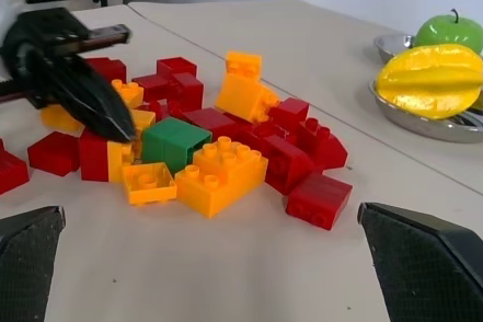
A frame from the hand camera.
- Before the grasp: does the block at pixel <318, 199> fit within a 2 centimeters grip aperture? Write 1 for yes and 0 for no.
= 0
